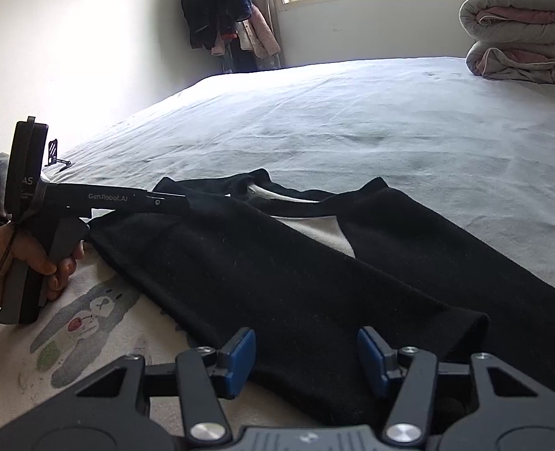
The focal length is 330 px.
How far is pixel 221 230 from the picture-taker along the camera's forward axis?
0.263 m

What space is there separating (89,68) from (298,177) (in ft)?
6.852

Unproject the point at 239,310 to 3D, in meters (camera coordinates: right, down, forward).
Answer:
(-0.021, 0.045, 0.175)

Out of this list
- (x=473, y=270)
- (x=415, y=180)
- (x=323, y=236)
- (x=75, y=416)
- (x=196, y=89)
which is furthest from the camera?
(x=196, y=89)

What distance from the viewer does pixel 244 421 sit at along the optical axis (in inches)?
4.91

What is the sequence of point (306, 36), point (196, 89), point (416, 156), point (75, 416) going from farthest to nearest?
1. point (306, 36)
2. point (196, 89)
3. point (416, 156)
4. point (75, 416)

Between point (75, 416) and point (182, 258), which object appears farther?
point (182, 258)

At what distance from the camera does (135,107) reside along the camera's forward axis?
209.2cm

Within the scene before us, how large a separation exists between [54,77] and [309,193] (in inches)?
80.47

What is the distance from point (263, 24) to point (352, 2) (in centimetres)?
69.3

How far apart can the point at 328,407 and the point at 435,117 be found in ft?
1.499

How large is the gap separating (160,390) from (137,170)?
539 mm

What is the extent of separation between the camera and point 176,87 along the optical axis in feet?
7.733

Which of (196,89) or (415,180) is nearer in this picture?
(415,180)

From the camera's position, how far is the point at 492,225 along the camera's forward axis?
0.680 ft

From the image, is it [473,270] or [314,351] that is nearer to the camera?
[314,351]

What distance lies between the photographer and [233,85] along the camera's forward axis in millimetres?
1324

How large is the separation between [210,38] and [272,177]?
2.399 metres

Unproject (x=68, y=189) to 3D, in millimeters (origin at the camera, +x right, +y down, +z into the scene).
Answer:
(-177, -34, 241)

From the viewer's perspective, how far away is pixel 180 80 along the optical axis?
93.28 inches

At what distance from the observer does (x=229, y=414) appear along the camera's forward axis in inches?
5.14

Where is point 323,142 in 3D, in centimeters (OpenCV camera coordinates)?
(5.9, -11.2, 43.7)

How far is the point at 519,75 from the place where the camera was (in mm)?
618
